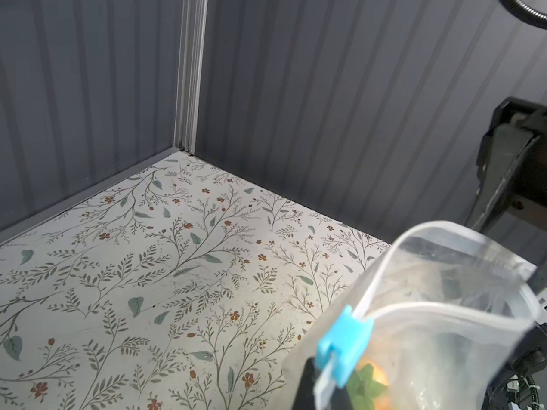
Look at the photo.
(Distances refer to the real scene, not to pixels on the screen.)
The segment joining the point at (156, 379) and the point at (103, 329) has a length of 94 mm.
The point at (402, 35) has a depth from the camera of 536 mm.
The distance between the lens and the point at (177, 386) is 365 mm.
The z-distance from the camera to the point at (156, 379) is 368 mm.
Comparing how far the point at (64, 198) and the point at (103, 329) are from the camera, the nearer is the point at (103, 329).
